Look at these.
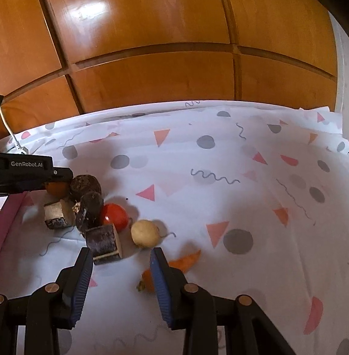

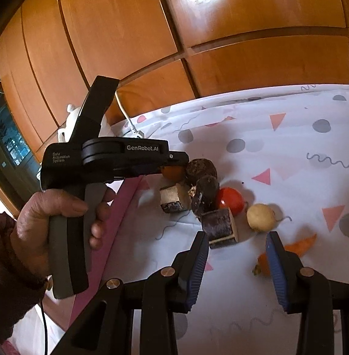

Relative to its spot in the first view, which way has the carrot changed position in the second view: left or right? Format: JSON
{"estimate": "right"}

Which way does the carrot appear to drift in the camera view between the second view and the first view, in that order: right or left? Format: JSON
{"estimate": "left"}

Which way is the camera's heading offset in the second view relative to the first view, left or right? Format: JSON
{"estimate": "left"}

